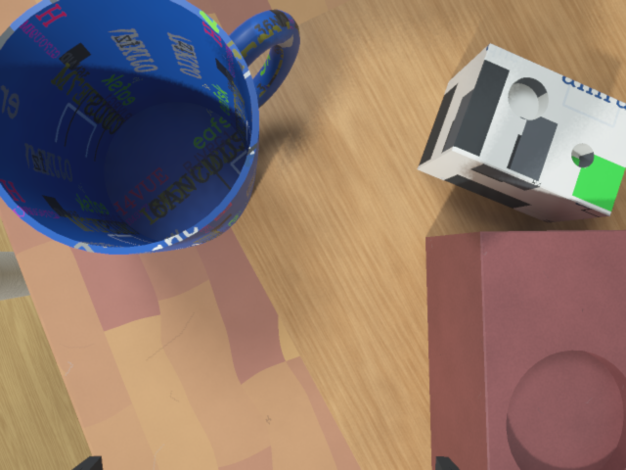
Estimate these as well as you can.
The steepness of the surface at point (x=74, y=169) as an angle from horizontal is 88 degrees.
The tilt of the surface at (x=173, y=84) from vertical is 3 degrees.
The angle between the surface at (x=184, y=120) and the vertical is 90 degrees.
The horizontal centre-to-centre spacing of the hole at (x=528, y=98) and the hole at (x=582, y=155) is 3 cm.
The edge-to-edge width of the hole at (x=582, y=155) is 1 cm.
